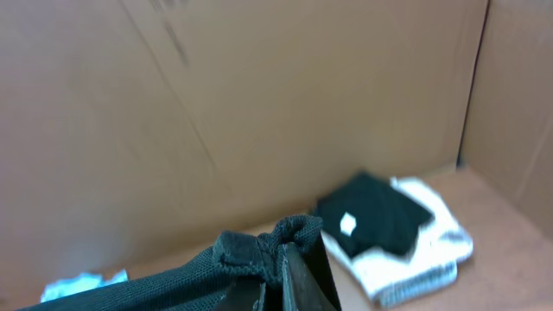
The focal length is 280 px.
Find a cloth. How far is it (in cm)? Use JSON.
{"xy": [365, 206], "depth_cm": 64.4}
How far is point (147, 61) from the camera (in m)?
0.50
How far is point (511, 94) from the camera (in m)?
0.59
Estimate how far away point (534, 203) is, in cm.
63.3
